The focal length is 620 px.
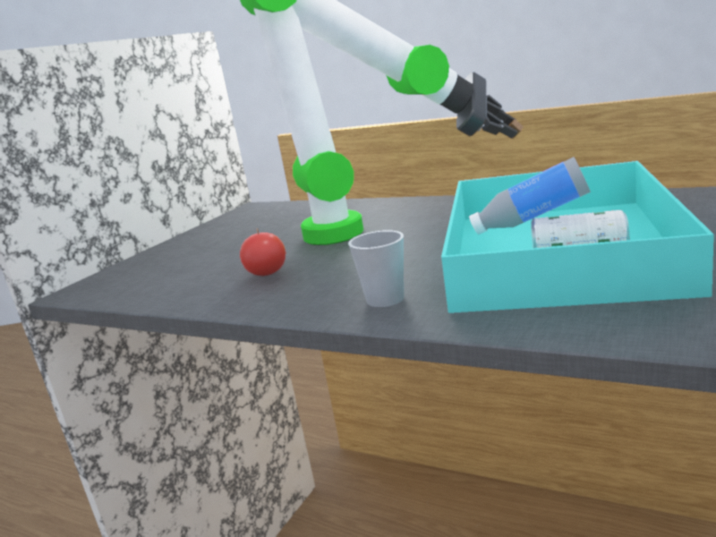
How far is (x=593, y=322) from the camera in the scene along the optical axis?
0.695 m

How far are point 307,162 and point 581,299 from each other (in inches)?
22.03

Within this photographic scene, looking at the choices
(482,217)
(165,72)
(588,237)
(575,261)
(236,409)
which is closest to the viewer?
(575,261)

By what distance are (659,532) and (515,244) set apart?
1.040 metres

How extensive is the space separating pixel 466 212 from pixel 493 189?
6.4 centimetres

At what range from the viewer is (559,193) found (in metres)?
0.826

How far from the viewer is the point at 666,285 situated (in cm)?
71.3

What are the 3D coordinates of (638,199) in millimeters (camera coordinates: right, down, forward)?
(472, -117, 1044)

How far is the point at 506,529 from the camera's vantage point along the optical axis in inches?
64.58

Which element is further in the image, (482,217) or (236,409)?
(236,409)

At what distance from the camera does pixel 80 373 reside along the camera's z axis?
1.191 m

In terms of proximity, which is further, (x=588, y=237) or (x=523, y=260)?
(x=588, y=237)

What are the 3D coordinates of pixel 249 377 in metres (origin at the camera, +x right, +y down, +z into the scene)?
(-0.287, 0.287, 1.633)

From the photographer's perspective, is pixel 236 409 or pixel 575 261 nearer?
pixel 575 261

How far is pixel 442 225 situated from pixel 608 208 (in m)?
0.285

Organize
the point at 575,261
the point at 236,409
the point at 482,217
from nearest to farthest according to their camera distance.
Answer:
1. the point at 575,261
2. the point at 482,217
3. the point at 236,409

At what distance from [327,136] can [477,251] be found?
349 mm

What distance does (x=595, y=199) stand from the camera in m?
1.079

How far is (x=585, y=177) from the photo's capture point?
1.070 m

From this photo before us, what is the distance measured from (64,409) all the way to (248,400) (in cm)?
54.2

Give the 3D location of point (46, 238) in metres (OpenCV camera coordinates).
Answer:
(-0.564, -0.054, 1.124)

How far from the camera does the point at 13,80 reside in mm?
1064

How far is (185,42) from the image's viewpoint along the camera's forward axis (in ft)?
4.614
